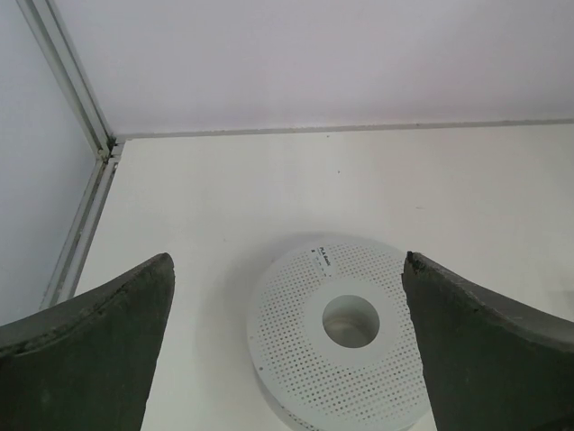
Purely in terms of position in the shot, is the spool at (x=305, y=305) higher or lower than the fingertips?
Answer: In the shot, the spool at (x=305, y=305) appears lower than the fingertips.
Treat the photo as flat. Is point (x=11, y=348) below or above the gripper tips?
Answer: In the photo, point (x=11, y=348) is below the gripper tips.
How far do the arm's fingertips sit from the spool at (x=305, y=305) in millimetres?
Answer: That's about 240 millimetres.
